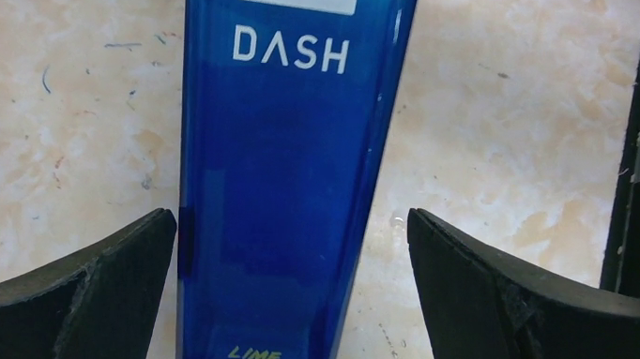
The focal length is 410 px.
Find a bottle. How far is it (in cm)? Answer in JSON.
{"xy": [300, 7], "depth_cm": 10.1}
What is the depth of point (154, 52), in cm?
27.5
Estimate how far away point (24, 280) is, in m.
0.08
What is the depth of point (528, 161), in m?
0.26
